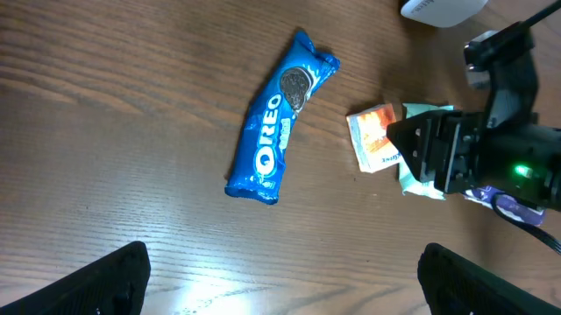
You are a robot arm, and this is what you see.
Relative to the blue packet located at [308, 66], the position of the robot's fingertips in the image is lower.
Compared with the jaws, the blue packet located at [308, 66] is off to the right.
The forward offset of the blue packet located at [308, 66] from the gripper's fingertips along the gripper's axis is 24.6cm.
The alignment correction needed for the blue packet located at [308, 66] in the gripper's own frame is 2.8cm right and 2.7cm up.
